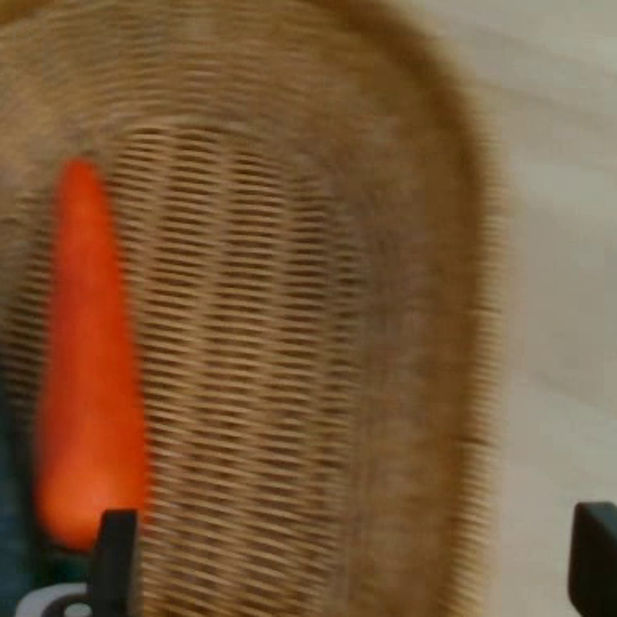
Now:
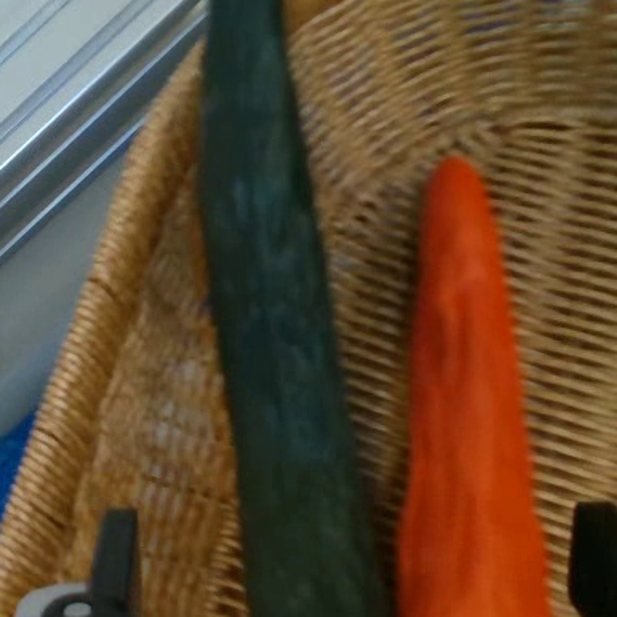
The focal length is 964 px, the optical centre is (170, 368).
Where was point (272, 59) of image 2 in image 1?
out of view
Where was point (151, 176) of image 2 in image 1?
out of view
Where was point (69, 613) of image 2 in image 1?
on the gripper
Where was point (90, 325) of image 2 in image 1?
out of view
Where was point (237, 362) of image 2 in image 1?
out of view
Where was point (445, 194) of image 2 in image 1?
[74, 184]
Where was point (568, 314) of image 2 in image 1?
[169, 265]
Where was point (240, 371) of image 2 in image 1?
out of view
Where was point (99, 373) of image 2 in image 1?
out of view
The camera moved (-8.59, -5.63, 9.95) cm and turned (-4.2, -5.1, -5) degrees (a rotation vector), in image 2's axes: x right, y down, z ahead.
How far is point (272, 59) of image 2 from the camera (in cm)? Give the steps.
In image 1: out of view, so can't triangulate
Depth by eye: about 27.3 cm
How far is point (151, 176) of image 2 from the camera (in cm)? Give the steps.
In image 1: out of view, so can't triangulate
Depth by eye: about 29.4 cm
